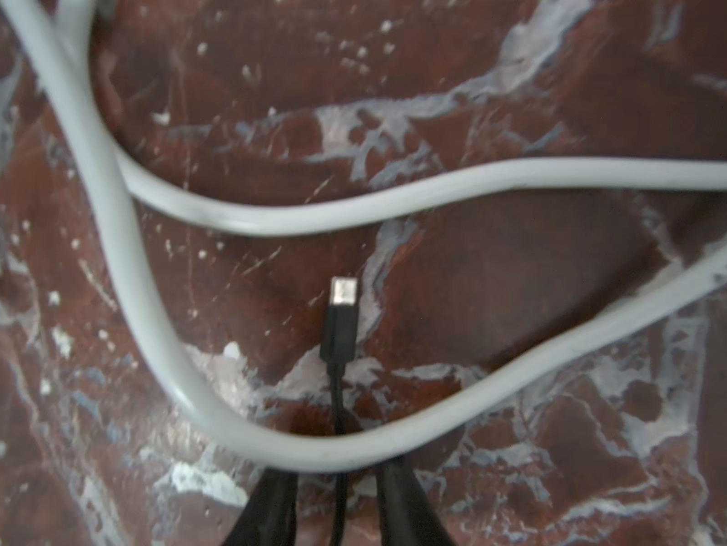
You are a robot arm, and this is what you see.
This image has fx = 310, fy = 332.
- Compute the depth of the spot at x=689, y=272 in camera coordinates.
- 9.8 centimetres
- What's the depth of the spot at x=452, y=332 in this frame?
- 9.7 centimetres
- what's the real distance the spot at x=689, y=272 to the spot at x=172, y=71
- 15.7 centimetres
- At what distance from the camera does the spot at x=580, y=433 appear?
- 10.4 centimetres
